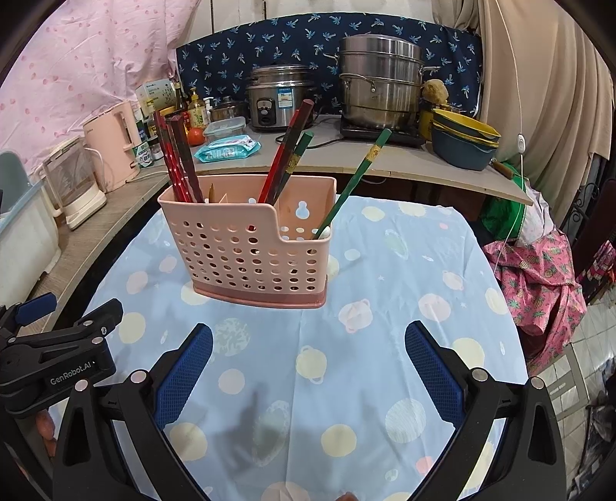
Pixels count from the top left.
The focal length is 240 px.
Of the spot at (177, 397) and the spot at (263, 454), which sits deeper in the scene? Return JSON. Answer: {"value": "spot at (263, 454)"}
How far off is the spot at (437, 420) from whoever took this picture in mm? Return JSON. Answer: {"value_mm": 182}
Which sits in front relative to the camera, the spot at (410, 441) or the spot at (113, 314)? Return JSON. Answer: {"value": "spot at (113, 314)"}
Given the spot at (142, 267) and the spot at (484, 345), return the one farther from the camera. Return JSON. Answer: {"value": "spot at (142, 267)"}
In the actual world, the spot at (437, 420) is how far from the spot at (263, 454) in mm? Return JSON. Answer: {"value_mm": 180}
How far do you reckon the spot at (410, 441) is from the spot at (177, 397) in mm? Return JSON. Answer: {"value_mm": 225}
